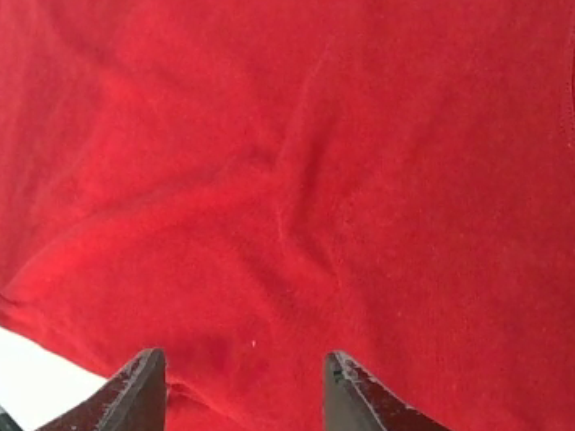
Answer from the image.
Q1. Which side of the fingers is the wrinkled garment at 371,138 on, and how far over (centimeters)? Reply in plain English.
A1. About 5.9cm right.

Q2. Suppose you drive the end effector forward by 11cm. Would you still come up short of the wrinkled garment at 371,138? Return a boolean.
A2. True

